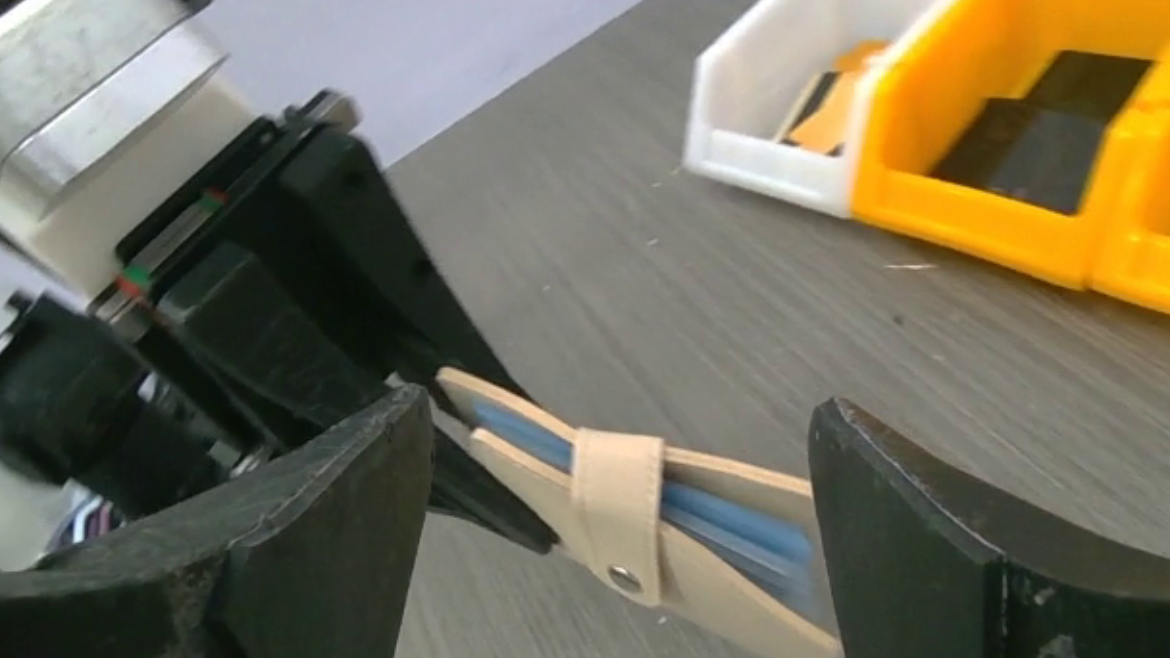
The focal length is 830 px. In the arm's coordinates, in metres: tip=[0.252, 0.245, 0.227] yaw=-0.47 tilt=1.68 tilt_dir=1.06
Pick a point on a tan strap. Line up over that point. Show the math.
Tan strap: at (616, 468)
Where the gripper would land: (735, 608)
Error right in the picture ≈ -0.018 m
Error up in the picture ≈ 0.021 m
Picture right, in the arm's axes = (cos(yaw), sin(yaw)) = (cos(-0.47), sin(-0.47)) = (0.892, -0.453)
Picture up, in the arm's axes = (-sin(yaw), cos(yaw)) = (0.453, 0.892)
Move = error right × picture right + error up × picture up = -0.018 × (0.892, -0.453) + 0.021 × (0.453, 0.892) = (-0.007, 0.027) m
New position = tip + move = (0.252, 0.245) + (-0.007, 0.027) = (0.245, 0.272) m
Distance to move = √((-0.007)² + 0.027²) = 0.028 m
Lined up before moving (within 0.02 m)? 0.028 ≥ 0.02, so no
